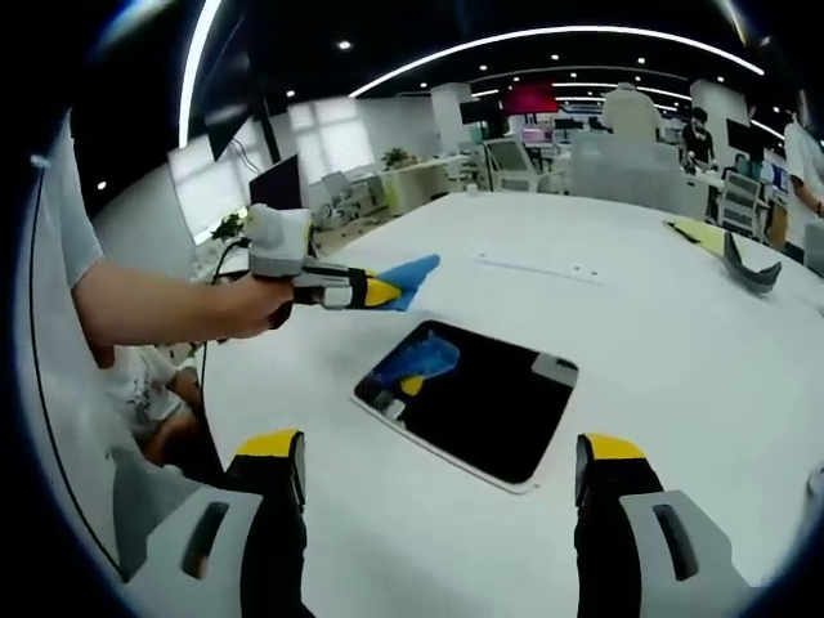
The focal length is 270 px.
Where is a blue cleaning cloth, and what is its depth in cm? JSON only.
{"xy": [407, 276], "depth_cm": 33.5}
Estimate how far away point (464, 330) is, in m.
0.366
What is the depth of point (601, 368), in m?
0.259
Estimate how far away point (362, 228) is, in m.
3.715
